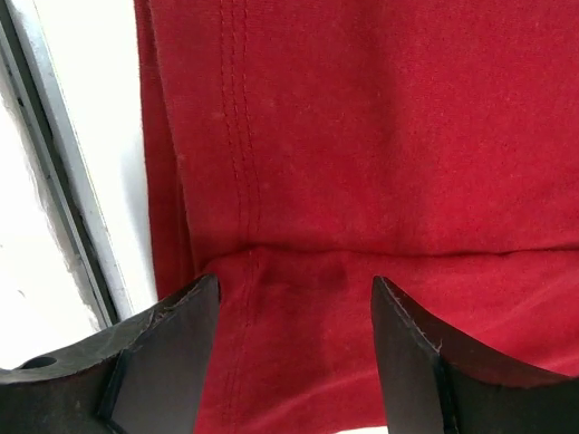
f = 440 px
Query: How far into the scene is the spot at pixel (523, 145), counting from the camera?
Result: 0.170 m
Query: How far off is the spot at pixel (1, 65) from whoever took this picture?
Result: 0.124 m
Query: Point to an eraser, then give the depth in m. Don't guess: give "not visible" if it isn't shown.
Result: not visible
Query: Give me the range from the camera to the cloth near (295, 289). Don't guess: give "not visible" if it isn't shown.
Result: 0.178 m
